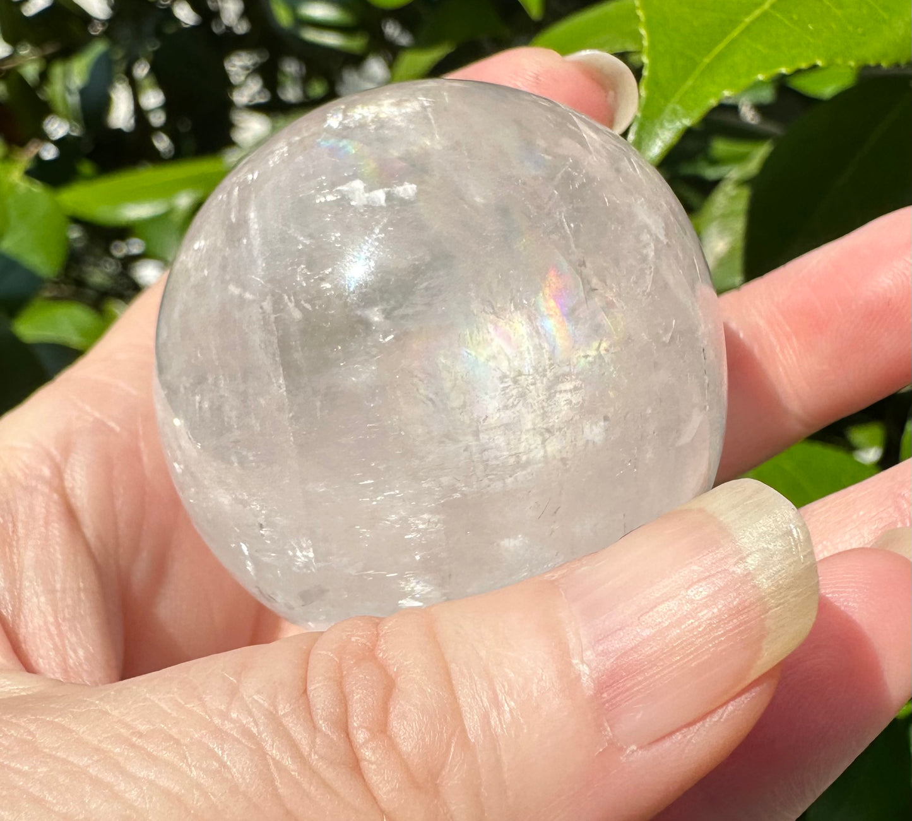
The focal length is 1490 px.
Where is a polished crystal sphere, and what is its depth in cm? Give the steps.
Pixel: (434, 349)
Opposite edges: (170, 459), (698, 245)
Apparent size = √((698 − 170)² + (459 − 245)²) = 570 px
Actual size ≈ 5.0 cm
Depth = focal length × actual size ÷ apparent size = 1490 × 5.0 ÷ 570 = 13.1 cm
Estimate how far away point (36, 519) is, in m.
0.154
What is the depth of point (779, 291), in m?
0.179
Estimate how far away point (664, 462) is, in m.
0.135
